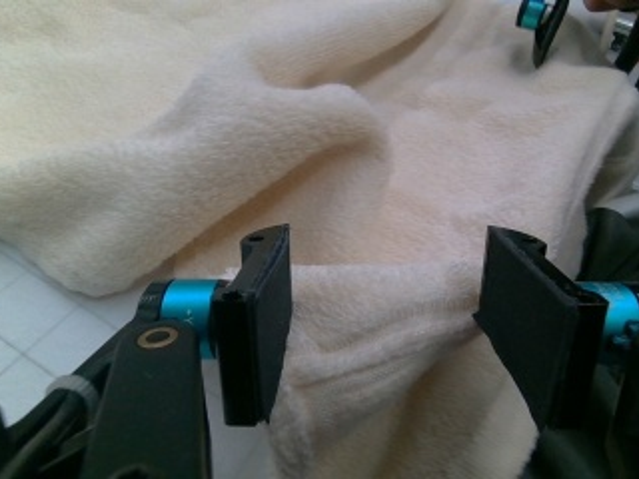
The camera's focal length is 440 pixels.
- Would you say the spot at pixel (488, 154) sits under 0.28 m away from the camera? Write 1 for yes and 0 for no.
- 1
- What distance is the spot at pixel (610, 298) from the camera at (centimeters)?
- About 8 cm from the camera.
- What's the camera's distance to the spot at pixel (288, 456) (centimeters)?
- Roughly 9 cm from the viewpoint.
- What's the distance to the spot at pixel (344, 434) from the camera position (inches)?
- 4 in, roughly.
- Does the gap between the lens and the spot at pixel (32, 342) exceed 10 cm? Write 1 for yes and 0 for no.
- 1
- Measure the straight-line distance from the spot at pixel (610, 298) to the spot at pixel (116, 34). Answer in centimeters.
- roughly 26 cm
